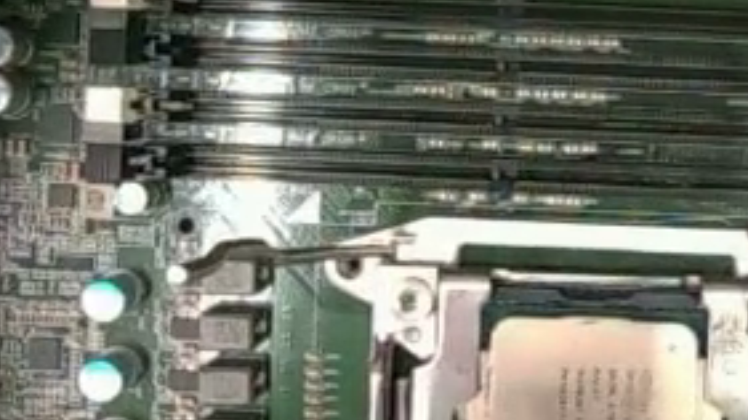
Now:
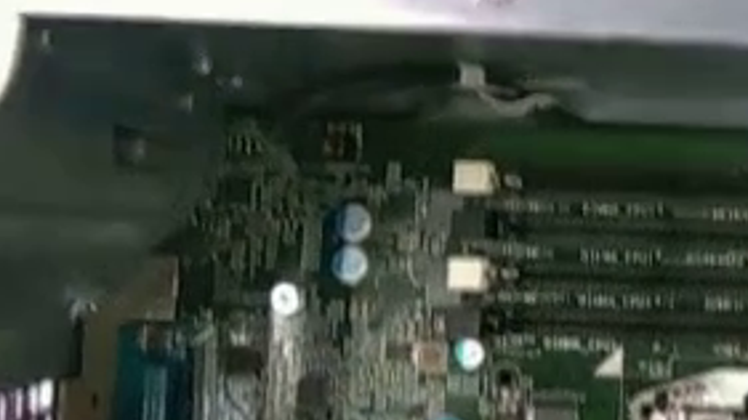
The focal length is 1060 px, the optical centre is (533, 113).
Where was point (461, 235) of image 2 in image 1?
[112, 59]
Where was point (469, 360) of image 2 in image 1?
[130, 204]
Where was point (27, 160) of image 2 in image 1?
out of view
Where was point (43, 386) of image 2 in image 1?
out of view
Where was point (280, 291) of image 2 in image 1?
out of view
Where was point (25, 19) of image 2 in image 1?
out of view
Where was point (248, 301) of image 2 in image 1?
out of view
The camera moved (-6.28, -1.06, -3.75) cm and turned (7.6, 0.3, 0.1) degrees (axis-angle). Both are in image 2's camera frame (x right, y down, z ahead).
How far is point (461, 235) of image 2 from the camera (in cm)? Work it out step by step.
In image 1: (112, 59)
Lens distortion: small
With the camera's turn undone = (112, 59) rotated by (-7.6, -0.3, -0.1) degrees = (105, 201)
Shift in x = 105 - 461 = -356 px
Pixels from centre = 105 - 533 = -428 px
Depth = (focal length · move right - pixels from centre · move ahead) / shift = (1060 · (-6.28) - (-428) · (-3.75)) / (-356) = (-6656.8 - 1605) / (-356) = -8261.8 / (-356) = 23.2 cm
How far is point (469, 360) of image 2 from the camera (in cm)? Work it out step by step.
In image 1: (130, 204)
Lens distortion: small
With the camera's turn undone = (130, 204) rotated by (-7.6, -0.3, -0.1) degrees = (116, 349)
Shift in x = 116 - 469 = -353 px
Pixels from centre = 116 - 533 = -417 px
Depth = (focal length · move right - pixels from centre · move ahead) / shift = (1060 · (-6.28) - (-417) · (-3.75)) / (-353) = (-6656.8 - 1563.75) / (-353) = -8220.55 / (-353) = 23.3 cm
